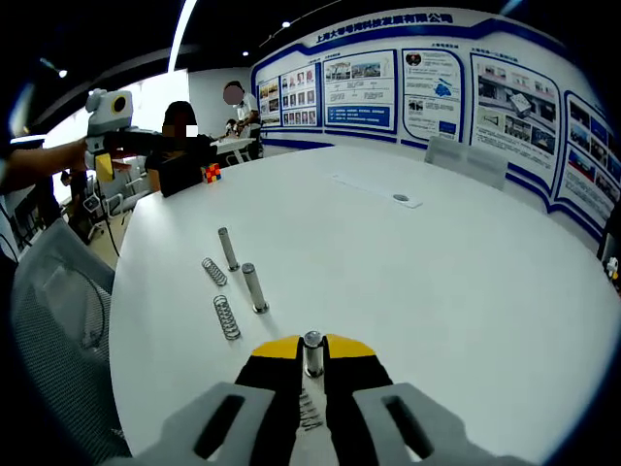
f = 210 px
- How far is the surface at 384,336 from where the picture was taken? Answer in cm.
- Approximately 16.8 cm.
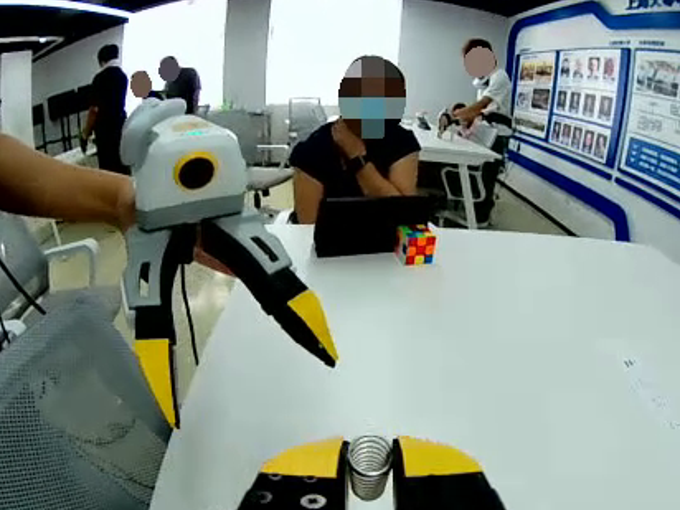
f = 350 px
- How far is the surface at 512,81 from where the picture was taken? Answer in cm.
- Approximately 376.4 cm.
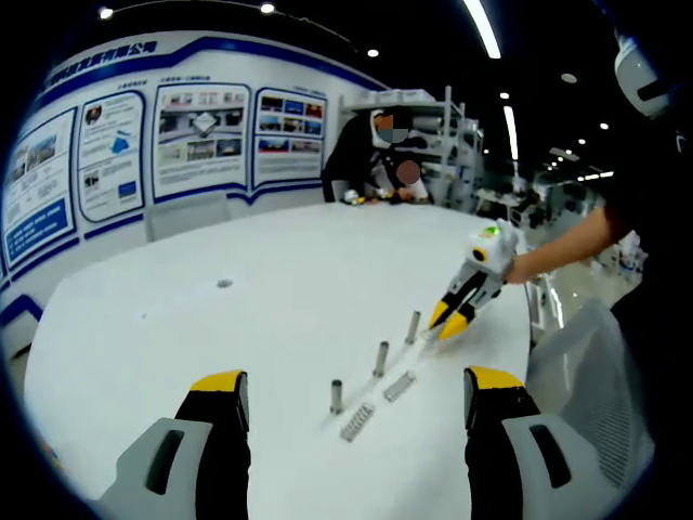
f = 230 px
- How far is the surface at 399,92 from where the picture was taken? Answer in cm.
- Approximately 209.4 cm.
